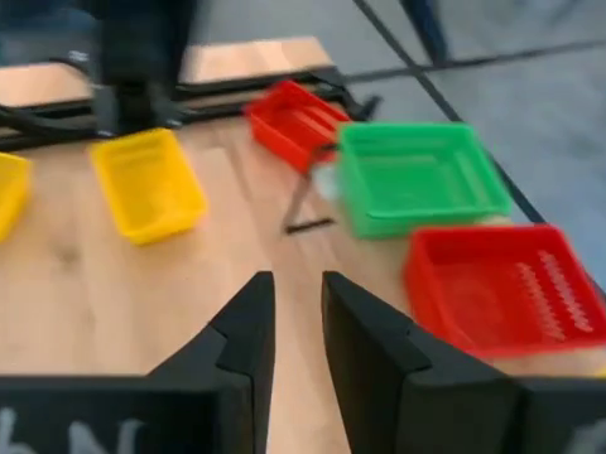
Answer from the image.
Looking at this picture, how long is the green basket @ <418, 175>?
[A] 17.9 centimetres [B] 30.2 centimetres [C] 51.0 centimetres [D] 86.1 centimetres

[A] 17.9 centimetres

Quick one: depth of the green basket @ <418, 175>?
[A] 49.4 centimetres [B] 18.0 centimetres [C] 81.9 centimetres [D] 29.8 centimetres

[A] 49.4 centimetres

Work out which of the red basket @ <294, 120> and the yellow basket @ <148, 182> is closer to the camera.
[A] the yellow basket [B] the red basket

[A] the yellow basket

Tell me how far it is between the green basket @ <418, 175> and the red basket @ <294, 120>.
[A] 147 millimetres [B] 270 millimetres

[B] 270 millimetres

